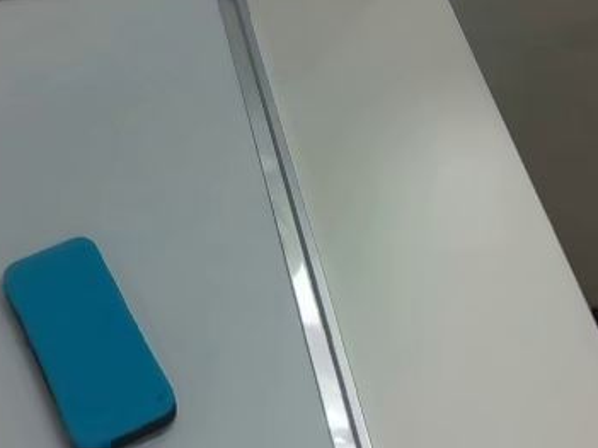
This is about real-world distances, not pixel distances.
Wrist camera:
Q1. How far does the spot at pixel <394, 268> sit from the spot at pixel <520, 104>?
A1. 381 millimeters.

Q2. Less than 300 millimeters between the lens and the spot at pixel <155, 341>? Answer yes or no.
A2. No.

Q3. Give the pixel coordinates of the cream tabletop.
A3. <442, 271>

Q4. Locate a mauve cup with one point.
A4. I'd need a view that shows the mauve cup, and this one doesn't.

